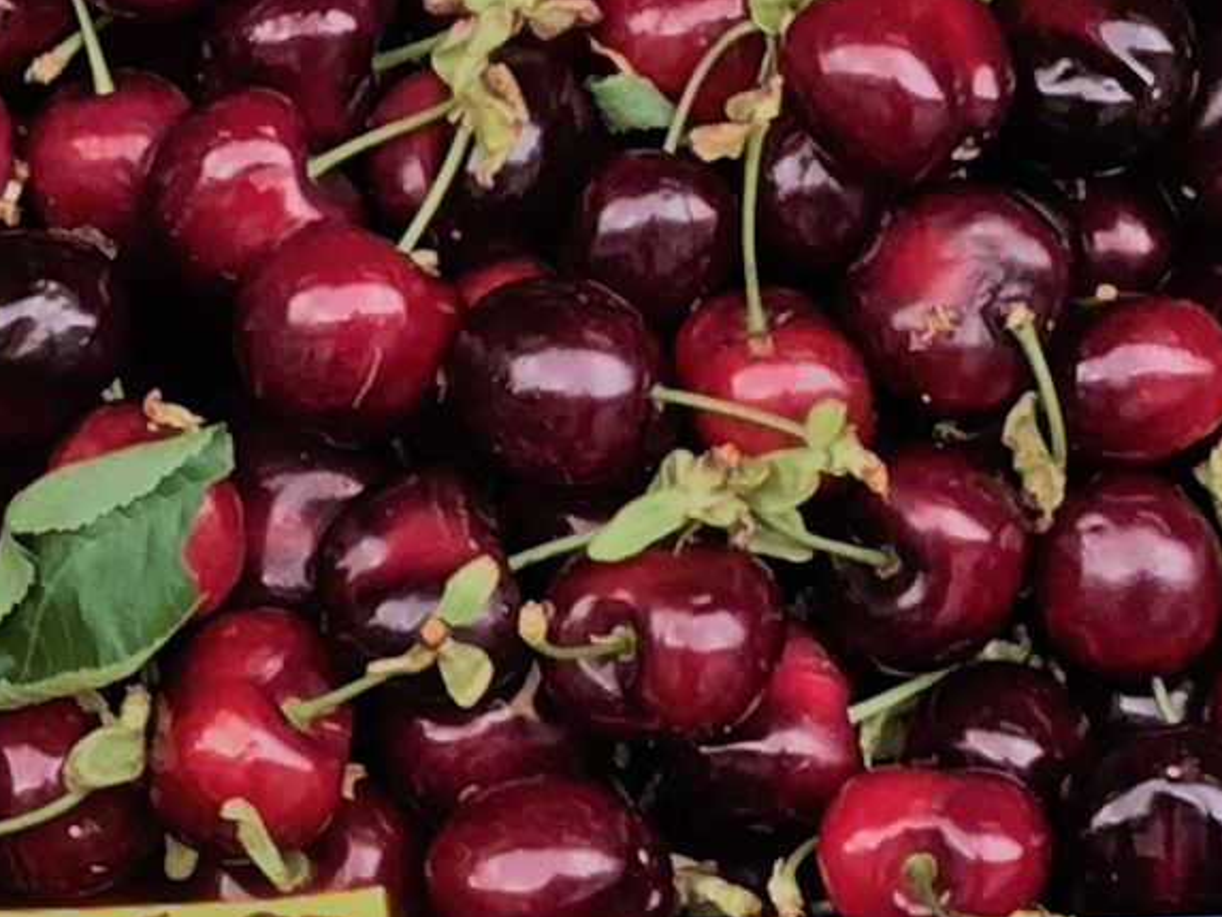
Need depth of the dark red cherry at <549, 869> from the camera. 46.9 cm
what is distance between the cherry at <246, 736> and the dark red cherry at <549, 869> 3.4 cm
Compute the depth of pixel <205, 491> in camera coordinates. 47.7 cm
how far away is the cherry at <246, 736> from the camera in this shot 47.1 cm
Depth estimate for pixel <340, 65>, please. 50.6 cm
